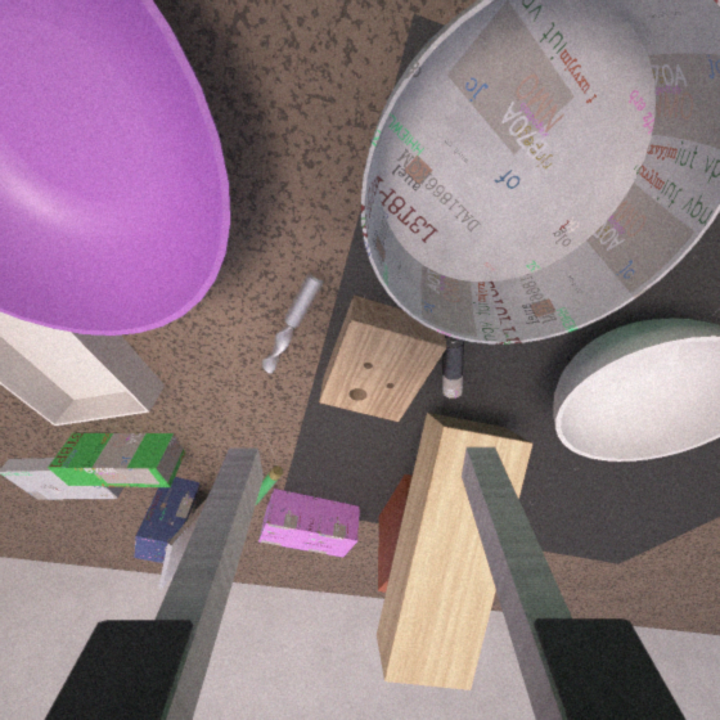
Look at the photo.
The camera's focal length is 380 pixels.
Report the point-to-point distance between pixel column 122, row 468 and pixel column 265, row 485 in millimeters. 131
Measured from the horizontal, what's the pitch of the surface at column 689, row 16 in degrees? 86
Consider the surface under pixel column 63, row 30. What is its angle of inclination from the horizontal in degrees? 4
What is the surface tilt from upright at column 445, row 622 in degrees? 51
